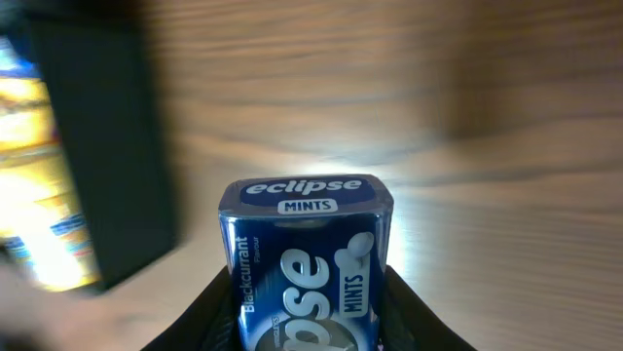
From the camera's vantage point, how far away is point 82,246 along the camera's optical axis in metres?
0.212

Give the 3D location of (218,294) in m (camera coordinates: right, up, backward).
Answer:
(-0.020, -0.027, -0.071)

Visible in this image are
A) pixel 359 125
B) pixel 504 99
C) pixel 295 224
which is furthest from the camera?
pixel 359 125

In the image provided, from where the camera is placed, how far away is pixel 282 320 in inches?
2.91

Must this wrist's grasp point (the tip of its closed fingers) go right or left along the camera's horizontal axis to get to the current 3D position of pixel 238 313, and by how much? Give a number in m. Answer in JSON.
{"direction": "left", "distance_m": 0.017}

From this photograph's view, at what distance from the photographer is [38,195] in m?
0.196

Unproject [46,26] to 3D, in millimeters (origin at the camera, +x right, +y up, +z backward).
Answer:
(-154, 86, -184)

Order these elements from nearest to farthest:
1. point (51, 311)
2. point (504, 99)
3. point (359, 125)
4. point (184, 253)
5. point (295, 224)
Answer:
1. point (295, 224)
2. point (504, 99)
3. point (359, 125)
4. point (184, 253)
5. point (51, 311)

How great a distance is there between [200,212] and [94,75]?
0.120 m

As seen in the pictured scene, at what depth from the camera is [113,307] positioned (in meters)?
0.357

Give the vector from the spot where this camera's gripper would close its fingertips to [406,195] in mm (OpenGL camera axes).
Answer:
(56, 23, -87)

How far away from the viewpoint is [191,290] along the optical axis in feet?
0.946

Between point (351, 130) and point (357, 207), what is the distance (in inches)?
4.71

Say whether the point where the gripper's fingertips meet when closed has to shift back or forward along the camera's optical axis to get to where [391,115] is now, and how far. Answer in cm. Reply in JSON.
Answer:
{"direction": "forward", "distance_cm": 7.7}

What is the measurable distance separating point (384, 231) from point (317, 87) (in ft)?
0.430

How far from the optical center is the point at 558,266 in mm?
160

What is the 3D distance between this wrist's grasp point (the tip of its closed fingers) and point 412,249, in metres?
0.114

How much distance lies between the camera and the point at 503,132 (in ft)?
0.501

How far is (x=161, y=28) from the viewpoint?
0.716 feet

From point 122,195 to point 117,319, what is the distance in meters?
0.218

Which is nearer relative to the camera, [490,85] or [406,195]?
[490,85]

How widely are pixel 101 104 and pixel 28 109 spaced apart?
0.038 m

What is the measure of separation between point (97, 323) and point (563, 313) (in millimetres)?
462

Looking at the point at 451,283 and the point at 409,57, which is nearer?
the point at 409,57

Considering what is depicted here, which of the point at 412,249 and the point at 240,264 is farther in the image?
the point at 412,249

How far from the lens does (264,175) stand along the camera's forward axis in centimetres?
21.8

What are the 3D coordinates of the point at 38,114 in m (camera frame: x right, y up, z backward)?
(-0.163, 0.036, -0.189)
